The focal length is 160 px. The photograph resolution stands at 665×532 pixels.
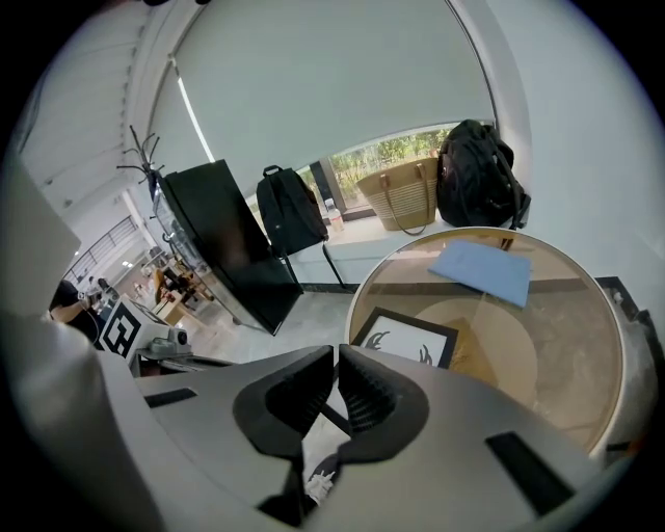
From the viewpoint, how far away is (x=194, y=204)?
604 millimetres

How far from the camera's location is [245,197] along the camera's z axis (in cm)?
113.0

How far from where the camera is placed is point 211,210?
686 mm

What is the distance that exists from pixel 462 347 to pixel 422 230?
51.4cm

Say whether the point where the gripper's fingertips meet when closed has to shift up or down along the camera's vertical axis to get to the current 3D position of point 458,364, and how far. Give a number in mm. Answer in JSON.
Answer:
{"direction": "down", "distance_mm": 91}

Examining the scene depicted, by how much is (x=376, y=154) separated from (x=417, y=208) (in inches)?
22.05

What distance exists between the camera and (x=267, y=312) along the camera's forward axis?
0.989m

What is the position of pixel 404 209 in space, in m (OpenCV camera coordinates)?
(0.302, -0.243, 0.618)

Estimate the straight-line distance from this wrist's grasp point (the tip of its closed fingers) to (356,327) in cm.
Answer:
20.9

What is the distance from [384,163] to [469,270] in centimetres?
92.1

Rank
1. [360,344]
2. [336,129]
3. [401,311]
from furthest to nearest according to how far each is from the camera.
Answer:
[336,129] → [401,311] → [360,344]

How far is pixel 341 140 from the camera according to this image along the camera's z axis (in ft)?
2.187

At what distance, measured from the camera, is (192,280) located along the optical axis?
6.727 feet

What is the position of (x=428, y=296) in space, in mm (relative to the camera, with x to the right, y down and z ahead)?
(194, 63, 291)

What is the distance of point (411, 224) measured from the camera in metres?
0.649

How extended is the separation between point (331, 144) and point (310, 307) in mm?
1037

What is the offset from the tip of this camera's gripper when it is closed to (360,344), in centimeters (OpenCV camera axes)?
(5.2, 8.3, 14.7)

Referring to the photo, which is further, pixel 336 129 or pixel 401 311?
pixel 336 129

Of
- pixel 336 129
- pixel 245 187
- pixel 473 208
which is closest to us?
pixel 473 208

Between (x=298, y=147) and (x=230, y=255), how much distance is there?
28.49 inches

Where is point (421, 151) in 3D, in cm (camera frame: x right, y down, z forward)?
(54.1, -71.4, 77.1)

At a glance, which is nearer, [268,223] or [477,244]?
[477,244]

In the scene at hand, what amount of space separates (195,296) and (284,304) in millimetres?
2266

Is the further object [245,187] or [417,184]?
[245,187]

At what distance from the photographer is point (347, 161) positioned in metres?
0.951

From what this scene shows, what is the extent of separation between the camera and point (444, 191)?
18.72 inches

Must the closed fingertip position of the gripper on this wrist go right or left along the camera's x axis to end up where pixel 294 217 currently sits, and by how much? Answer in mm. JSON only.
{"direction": "left", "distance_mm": 218}
